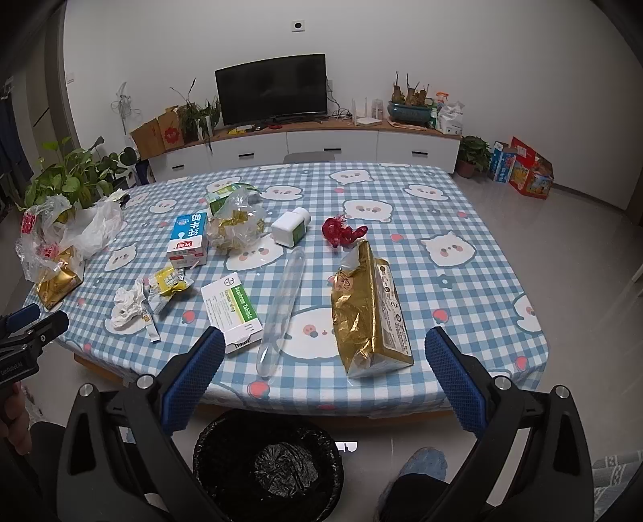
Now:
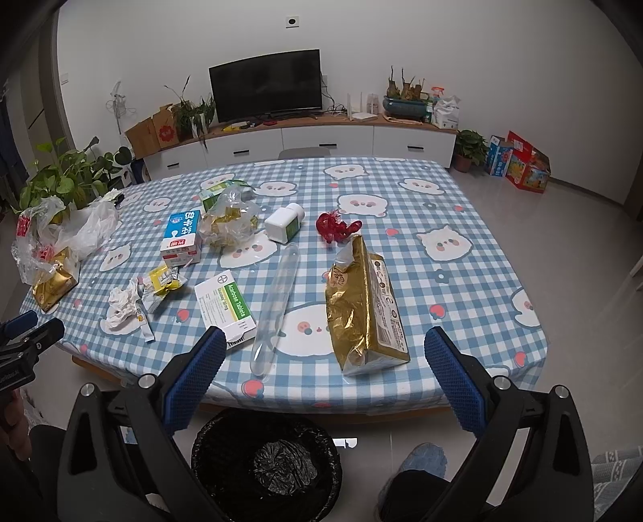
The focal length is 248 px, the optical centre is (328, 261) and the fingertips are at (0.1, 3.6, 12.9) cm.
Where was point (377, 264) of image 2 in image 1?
[383, 268]
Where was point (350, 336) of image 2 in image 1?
[355, 339]
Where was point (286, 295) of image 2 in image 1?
[292, 298]
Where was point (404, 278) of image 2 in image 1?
[408, 283]
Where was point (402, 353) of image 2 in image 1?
[406, 356]
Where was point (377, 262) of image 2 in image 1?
[383, 267]
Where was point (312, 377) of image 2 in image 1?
[318, 379]
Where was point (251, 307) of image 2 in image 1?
[258, 310]
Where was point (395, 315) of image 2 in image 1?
[399, 319]
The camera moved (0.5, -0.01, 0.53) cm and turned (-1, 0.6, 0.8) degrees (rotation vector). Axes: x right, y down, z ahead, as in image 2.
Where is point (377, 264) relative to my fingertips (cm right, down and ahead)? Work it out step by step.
In image 1: (383, 268)
Lens distortion: small
Corrected for the turn = (383, 268) rotated by (1, -0.6, -0.8) degrees = (380, 263)
Disparity in x = 380 - 377 = 3 px, too small to triangulate
Estimated depth ~ 29.4 cm
Right of the camera ~ 6.0 cm
Down from the camera ~ 0.3 cm
From the fingertips = (right, down, depth) - fingertips = (6.0, 0.3, 29.4) - (0.1, 3.6, 12.9) = (5.9, -3.3, 16.5) cm
Is that point where the fingertips would close? no
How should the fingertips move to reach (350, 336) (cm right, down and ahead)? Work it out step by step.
In image 1: (355, 339)
Lens distortion: small
Corrected for the turn = (355, 339) rotated by (1, -0.6, -0.8) degrees = (353, 334)
Disparity in x = 353 - 350 = 3 px, too small to triangulate
Estimated depth ~ 27.0 cm
Right of the camera ~ 2.5 cm
Down from the camera ~ 8.4 cm
From the fingertips = (right, down, depth) - fingertips = (2.5, 8.4, 27.0) - (0.1, 3.6, 12.9) = (2.4, 4.8, 14.1) cm
Is that point where the fingertips would close? no
